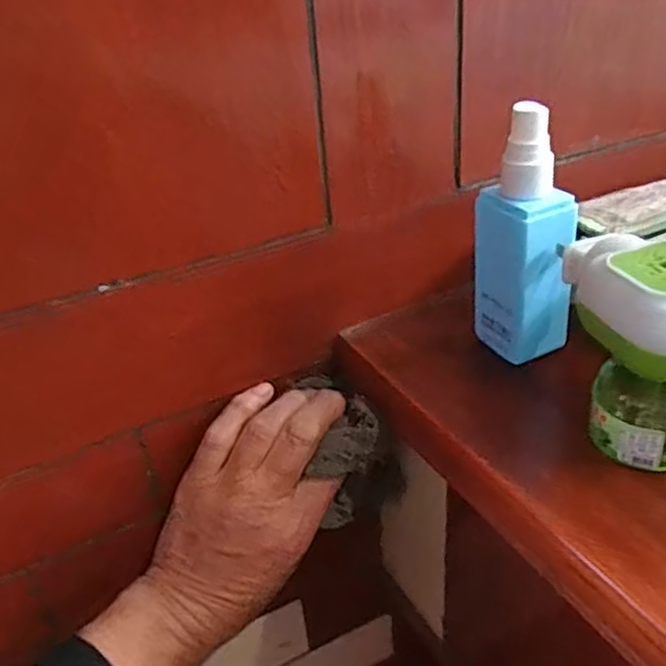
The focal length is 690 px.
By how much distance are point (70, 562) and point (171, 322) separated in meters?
0.149

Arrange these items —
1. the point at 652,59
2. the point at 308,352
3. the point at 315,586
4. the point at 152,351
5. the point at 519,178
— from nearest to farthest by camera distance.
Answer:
the point at 519,178
the point at 152,351
the point at 308,352
the point at 315,586
the point at 652,59

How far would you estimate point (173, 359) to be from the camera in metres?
0.346

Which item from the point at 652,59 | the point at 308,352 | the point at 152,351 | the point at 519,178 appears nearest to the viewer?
the point at 519,178

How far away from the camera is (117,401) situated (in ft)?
1.136

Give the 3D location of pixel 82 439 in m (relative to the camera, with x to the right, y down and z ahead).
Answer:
(-0.127, 0.054, 0.349)

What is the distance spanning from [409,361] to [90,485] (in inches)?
7.08

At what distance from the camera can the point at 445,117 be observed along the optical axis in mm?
362

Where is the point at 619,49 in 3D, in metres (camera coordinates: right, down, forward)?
(0.254, -0.251, 0.607)

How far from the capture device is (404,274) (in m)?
0.393

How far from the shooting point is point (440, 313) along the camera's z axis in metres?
0.392

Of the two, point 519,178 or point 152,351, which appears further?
point 152,351

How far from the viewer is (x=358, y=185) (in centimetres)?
35.8

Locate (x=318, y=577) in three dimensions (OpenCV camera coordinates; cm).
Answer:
(-1.0, 16.7, 46.9)

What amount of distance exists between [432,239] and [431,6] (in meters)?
0.119

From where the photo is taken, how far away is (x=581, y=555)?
0.251 m

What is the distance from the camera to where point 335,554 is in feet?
1.533

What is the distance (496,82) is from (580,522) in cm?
49.7

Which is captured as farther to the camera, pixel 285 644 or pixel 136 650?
pixel 285 644

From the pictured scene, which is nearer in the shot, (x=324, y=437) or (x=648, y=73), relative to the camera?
(x=324, y=437)

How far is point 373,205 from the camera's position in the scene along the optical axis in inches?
14.40

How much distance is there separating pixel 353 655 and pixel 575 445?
1.041ft

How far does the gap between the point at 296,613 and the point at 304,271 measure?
0.253 meters
